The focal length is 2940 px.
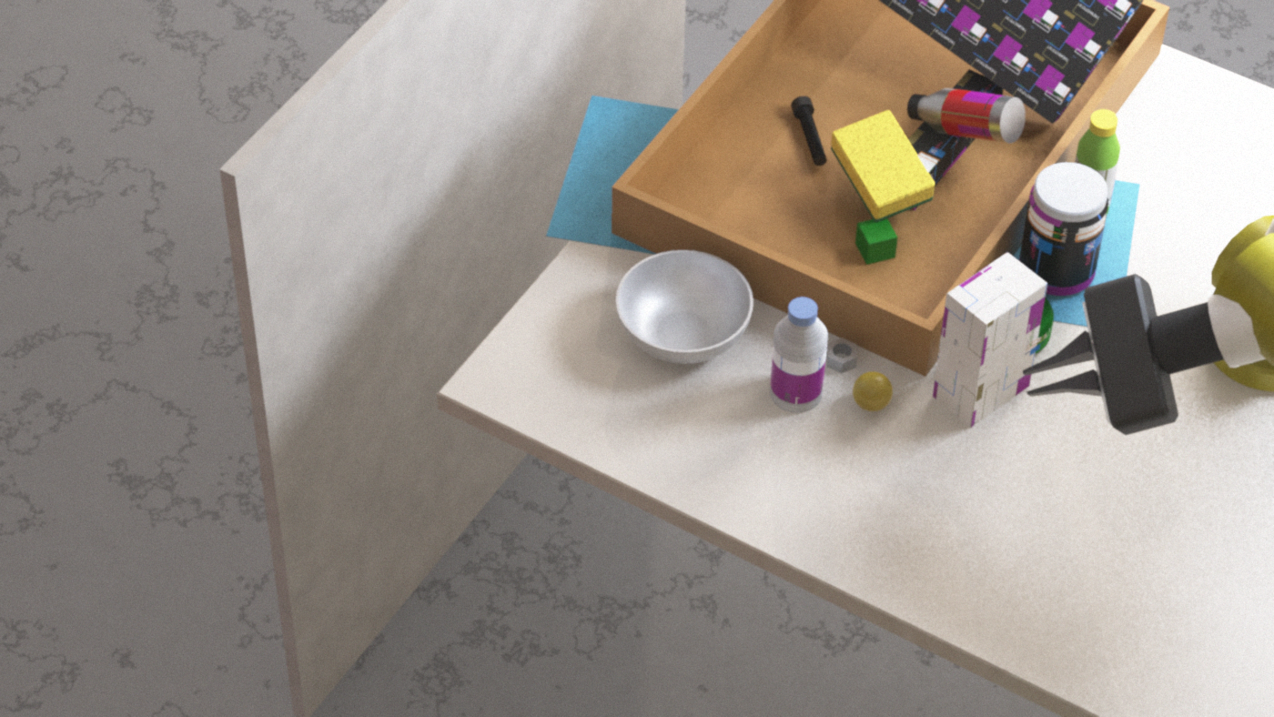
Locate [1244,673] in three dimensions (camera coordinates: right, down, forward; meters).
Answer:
(0.606, 0.314, 2.928)

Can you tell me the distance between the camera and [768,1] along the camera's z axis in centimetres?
475.9

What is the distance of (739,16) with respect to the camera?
4734 mm

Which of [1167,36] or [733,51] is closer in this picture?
[733,51]

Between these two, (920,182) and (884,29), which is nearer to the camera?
(920,182)

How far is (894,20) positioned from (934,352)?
0.551 m

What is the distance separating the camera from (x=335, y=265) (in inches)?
132.29

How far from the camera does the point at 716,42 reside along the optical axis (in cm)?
469.4

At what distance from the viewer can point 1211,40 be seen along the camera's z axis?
471.1 centimetres

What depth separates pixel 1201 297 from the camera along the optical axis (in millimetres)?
3258

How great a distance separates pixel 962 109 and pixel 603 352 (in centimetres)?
49.8

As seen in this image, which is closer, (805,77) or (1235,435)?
(1235,435)

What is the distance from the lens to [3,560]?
13.135ft

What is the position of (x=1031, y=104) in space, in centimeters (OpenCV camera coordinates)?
(45.3, -29.2, 337.5)

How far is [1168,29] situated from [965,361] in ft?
5.948

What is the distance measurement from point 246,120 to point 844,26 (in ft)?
4.401

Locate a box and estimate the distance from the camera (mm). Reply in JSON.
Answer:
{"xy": [988, 338], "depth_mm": 3028}

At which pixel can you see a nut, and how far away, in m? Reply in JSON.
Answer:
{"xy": [842, 348], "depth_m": 3.192}

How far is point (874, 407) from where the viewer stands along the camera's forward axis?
312.1 centimetres
